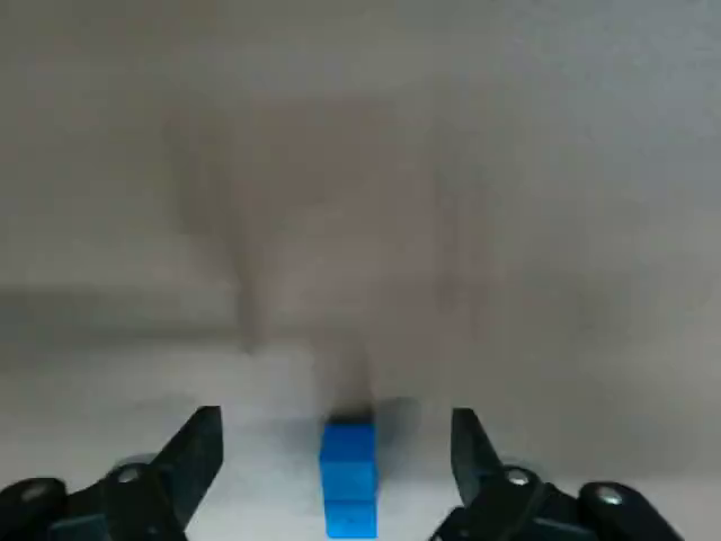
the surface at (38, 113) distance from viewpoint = 0.141 m
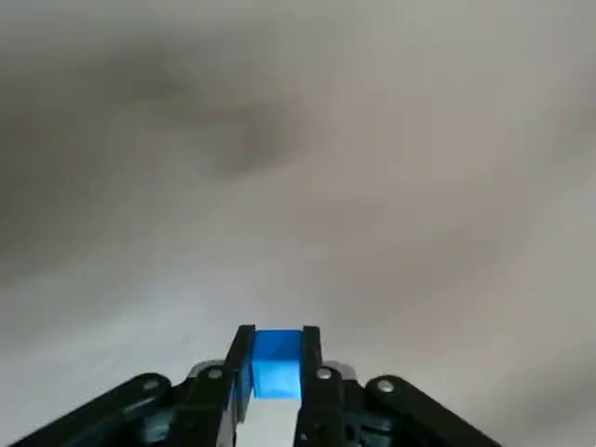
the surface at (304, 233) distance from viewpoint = 0.237 m
